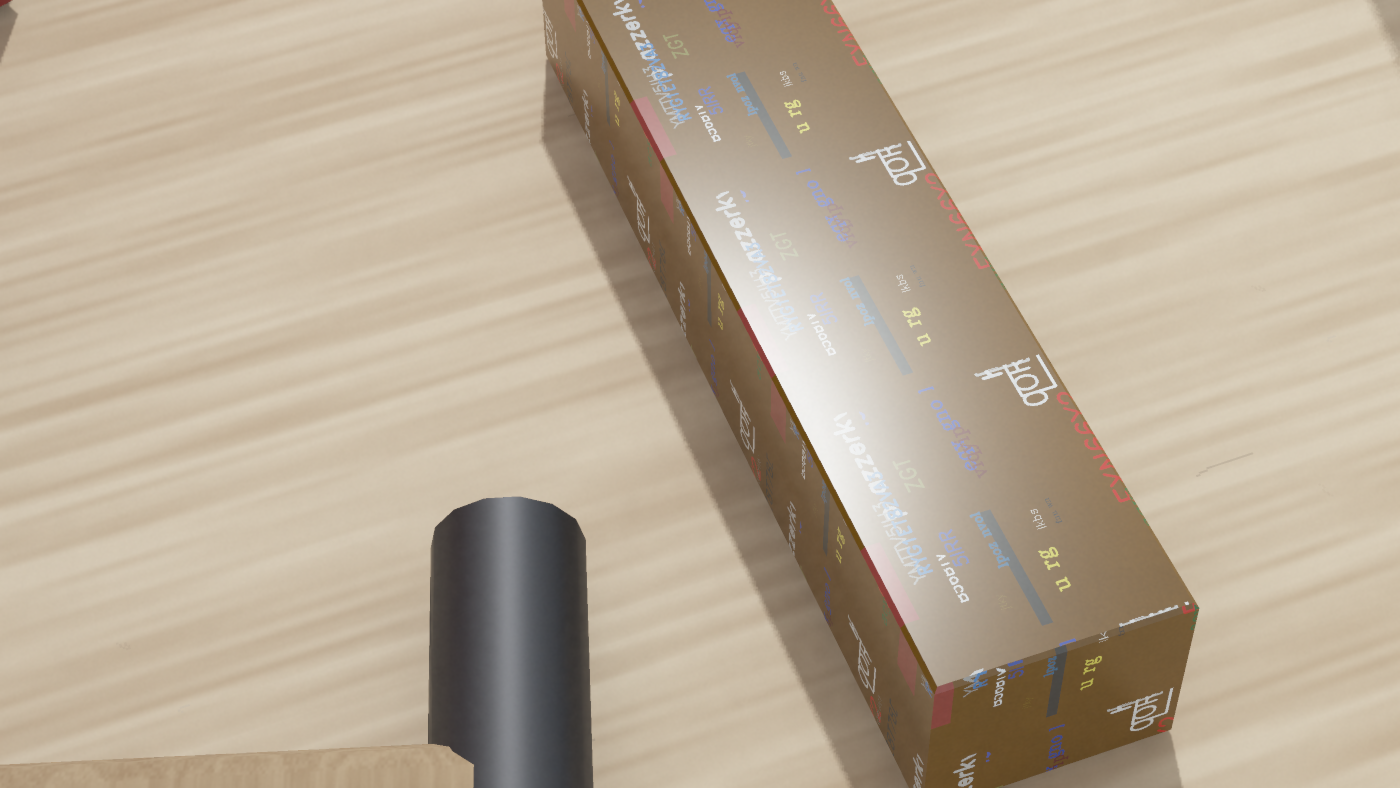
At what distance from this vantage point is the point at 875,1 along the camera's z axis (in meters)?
0.578

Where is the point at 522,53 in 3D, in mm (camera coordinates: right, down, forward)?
(-37, -72, 569)

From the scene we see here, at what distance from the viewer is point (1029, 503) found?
44.5cm

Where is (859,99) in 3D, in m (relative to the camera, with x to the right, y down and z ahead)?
(0.030, -0.055, 0.506)

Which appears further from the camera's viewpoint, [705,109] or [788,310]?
[705,109]

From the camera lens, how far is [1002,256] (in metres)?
0.531

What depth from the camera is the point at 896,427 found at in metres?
0.455

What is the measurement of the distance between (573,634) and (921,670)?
61 mm

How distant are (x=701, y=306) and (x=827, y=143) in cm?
3.8

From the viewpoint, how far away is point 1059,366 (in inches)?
20.17

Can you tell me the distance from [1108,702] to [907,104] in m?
0.160

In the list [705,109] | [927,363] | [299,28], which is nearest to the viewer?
[927,363]

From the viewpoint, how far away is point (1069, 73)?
22.18 inches

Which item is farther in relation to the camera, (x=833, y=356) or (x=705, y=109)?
(x=705, y=109)

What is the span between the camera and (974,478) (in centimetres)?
44.8

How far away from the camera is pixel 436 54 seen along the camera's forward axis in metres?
0.569

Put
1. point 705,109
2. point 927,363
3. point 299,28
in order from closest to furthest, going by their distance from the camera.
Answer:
point 927,363 < point 705,109 < point 299,28

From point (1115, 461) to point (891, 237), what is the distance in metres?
0.060

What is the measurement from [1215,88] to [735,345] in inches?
5.48

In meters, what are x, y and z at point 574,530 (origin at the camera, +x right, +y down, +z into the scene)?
(-0.022, 0.023, 0.464)

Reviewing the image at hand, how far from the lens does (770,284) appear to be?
476 millimetres

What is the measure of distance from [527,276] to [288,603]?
87 millimetres

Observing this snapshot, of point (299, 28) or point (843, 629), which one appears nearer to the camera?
point (843, 629)
